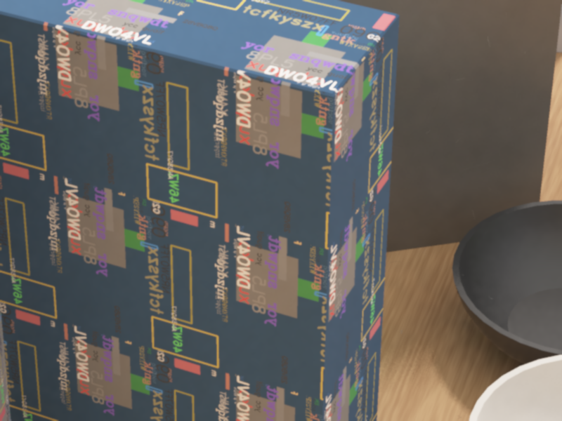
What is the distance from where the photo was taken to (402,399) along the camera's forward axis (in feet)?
2.832

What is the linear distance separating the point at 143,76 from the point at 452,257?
0.301 meters

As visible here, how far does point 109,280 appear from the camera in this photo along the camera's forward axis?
75.2 centimetres

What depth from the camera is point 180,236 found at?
0.724 metres

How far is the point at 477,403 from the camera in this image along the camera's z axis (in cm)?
80.2

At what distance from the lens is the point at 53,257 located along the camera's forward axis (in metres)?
0.758

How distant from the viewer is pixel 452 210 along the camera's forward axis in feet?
3.107

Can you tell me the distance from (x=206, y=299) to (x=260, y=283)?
2.7 centimetres

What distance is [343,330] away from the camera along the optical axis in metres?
0.741

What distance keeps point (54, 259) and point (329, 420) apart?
0.125 m

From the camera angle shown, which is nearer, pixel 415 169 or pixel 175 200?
pixel 175 200

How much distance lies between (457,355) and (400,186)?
0.092 metres

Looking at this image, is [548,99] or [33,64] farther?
[548,99]

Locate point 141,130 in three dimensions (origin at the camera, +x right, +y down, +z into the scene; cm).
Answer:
(-5.1, -2.9, 70.3)

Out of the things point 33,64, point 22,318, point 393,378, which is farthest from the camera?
point 393,378

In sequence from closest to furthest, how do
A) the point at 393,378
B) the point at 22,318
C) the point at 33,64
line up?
the point at 33,64, the point at 22,318, the point at 393,378

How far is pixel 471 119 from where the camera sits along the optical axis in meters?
0.918

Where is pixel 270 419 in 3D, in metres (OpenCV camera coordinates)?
(-0.004, 0.082, 0.757)

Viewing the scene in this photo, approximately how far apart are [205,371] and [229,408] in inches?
0.72

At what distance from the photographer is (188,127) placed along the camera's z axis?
69.3 cm

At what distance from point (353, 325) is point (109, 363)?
0.102 metres

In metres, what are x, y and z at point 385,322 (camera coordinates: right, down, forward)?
(0.049, 0.053, 0.908)

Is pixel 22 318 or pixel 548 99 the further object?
pixel 548 99
